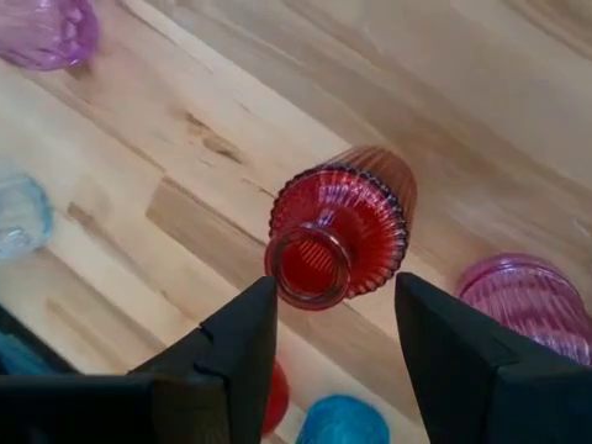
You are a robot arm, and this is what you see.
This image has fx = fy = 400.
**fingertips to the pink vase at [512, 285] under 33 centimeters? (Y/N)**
Y.

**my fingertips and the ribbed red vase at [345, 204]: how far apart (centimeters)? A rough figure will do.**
3

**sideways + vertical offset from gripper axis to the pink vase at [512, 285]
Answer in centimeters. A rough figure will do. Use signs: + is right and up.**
(10, -5)

